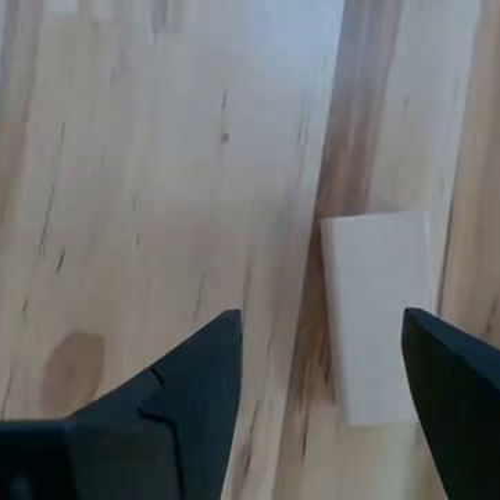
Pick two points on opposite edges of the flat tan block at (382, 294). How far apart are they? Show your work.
Real size: about 6.4 cm
Endpoints: (374, 212), (395, 422)
Apparent size = sqrt((395 - 374)^2 + (422 - 212)^2) = 211 px
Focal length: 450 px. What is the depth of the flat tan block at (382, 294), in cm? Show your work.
Depth = focal length * real size / apparent size = 450 * 6.4 / 211 = 13.6 cm
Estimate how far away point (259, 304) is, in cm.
14.2
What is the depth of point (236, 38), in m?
0.139
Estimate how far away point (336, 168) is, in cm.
14.4
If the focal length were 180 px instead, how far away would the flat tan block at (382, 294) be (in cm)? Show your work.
Depth = focal length * real size / apparent size = 180 * 6.4 / 211 = 5.5 cm
